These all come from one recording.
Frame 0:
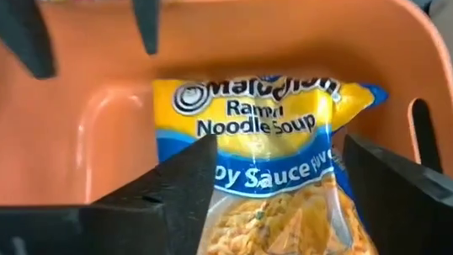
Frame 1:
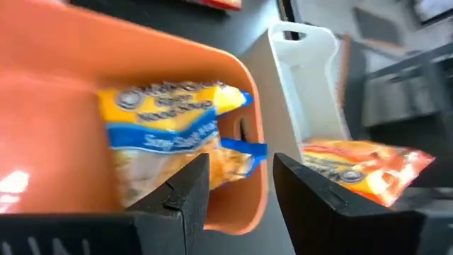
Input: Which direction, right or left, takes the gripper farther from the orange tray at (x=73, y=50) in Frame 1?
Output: right
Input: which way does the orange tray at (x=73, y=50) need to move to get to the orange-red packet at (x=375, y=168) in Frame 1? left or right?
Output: right
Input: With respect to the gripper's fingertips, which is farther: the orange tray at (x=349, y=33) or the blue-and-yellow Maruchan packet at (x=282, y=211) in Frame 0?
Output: orange tray
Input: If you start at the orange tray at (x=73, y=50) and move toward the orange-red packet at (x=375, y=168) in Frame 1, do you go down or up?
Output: down
